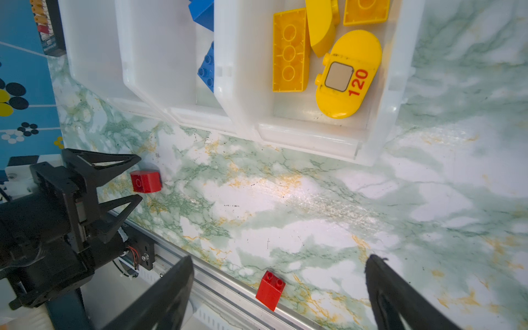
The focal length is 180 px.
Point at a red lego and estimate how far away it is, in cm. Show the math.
Location: (272, 285)
Edges: (259, 286), (280, 295)
Apparent span = √((280 - 259)² + (295 - 286)²) = 23 px
Physical span ≈ 3.1 cm
Distance = focal length · physical span / apparent span = 180 · 3.1 / 23 = 24.3 cm
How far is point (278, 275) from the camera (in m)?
0.261
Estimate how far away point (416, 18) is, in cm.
9.2
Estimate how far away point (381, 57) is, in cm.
13.7
